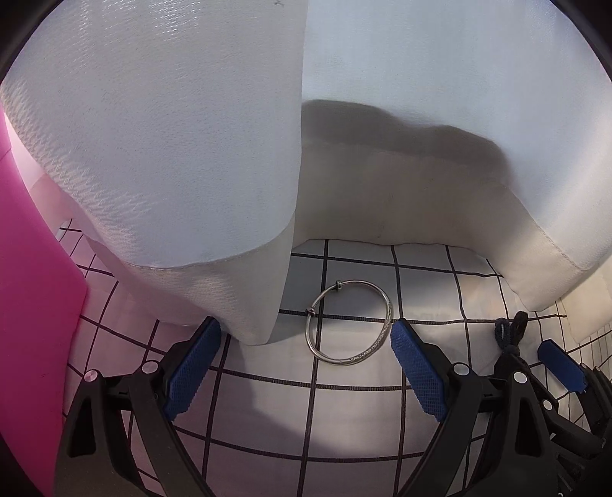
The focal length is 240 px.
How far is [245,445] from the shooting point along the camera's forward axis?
0.079 meters

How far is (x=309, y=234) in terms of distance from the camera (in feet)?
0.506

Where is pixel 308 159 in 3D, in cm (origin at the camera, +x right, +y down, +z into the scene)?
(0.1, -5.1, 11.7)

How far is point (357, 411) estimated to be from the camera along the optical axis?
9.3 cm

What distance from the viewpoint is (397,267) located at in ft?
0.474

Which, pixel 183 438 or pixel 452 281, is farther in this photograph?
pixel 452 281

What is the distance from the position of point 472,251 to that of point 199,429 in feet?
0.697

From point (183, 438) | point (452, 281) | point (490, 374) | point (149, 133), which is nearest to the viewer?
point (149, 133)

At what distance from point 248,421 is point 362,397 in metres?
0.055

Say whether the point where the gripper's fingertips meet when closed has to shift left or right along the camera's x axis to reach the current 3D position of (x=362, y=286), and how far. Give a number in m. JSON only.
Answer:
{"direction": "right", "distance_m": 0.033}

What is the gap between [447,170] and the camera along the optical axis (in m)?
0.113

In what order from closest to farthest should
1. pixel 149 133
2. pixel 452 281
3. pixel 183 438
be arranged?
pixel 149 133, pixel 183 438, pixel 452 281

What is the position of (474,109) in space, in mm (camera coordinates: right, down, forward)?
(89, -78, 82)

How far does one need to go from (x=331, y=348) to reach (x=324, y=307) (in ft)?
0.075

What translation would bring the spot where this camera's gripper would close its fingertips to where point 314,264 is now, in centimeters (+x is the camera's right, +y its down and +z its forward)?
(0.5, -3.0, 1.2)

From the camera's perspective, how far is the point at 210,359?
93 mm

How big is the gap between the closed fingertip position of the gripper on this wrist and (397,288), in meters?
0.058

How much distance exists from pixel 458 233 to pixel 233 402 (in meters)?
0.178

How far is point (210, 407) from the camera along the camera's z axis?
0.089m

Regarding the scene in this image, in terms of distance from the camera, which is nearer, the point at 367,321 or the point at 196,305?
the point at 196,305

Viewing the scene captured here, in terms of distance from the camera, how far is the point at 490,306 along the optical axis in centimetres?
12.7

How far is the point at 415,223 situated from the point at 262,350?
12.2 cm

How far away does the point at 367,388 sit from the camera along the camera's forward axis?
0.326 ft

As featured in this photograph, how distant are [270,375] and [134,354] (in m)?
0.080

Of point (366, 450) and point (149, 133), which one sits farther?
point (366, 450)

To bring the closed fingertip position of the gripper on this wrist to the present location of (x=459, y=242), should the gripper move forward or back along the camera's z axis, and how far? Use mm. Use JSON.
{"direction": "forward", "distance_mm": 21}

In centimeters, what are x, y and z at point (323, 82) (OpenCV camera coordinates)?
(0.8, -8.1, 8.8)
